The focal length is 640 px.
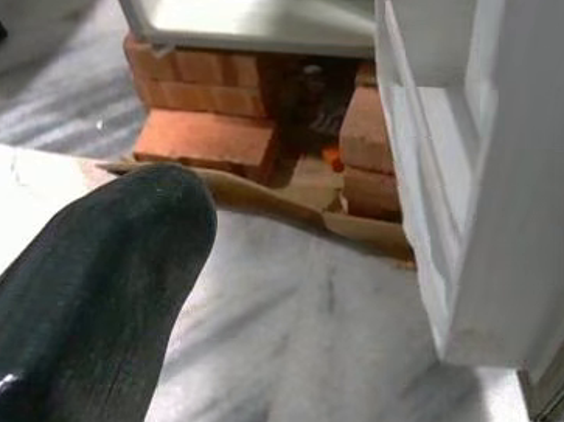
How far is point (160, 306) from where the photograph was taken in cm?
8.8

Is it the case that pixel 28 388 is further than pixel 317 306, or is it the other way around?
pixel 317 306

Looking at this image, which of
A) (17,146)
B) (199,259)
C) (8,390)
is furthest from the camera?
(17,146)

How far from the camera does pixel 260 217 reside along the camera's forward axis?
0.960m

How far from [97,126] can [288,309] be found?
19.03 inches

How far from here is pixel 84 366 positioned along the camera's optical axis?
0.219 feet

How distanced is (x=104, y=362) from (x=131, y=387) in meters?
0.011

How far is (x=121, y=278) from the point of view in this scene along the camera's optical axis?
7.4cm

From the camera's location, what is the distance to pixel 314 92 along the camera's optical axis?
1061 mm

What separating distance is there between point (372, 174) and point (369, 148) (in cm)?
4.7

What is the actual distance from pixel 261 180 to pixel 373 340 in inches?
11.46

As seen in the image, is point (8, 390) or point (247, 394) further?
point (247, 394)

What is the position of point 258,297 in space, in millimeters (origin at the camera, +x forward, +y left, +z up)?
(894, 30, -118)

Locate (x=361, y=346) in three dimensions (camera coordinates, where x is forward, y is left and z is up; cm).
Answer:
(83.5, -10.5, -17.7)

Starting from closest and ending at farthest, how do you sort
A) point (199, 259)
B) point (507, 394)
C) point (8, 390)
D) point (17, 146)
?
point (8, 390) < point (199, 259) < point (507, 394) < point (17, 146)

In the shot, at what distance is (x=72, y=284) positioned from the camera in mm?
68

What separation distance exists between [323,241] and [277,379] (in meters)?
0.205

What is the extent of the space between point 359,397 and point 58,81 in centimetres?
78.4

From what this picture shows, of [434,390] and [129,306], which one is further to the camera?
[434,390]

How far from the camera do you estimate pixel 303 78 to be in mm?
1060

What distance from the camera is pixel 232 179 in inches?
36.12

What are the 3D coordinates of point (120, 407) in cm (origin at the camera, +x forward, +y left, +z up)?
(7.7, 1.8, -2.2)

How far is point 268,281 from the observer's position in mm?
905
